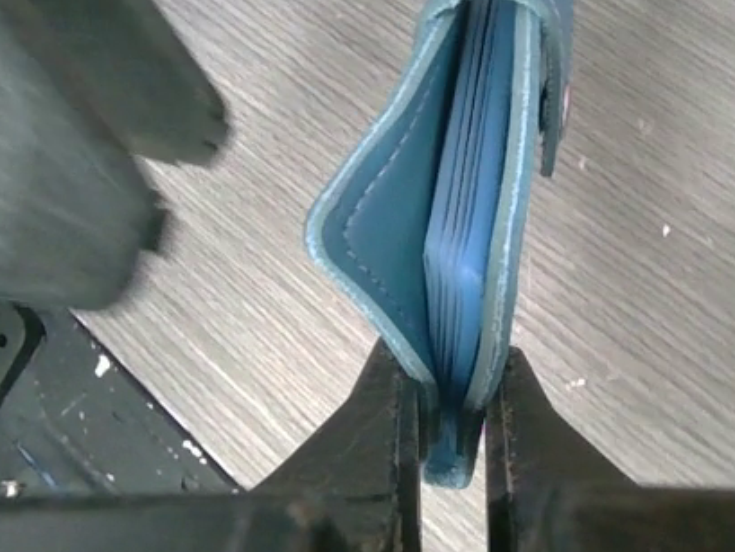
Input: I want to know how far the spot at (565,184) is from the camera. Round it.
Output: 25 cm
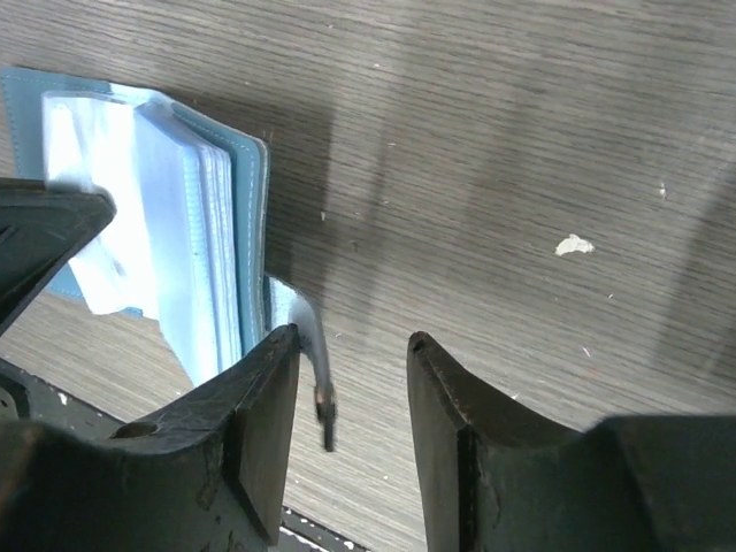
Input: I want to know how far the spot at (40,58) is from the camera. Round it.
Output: 19 cm
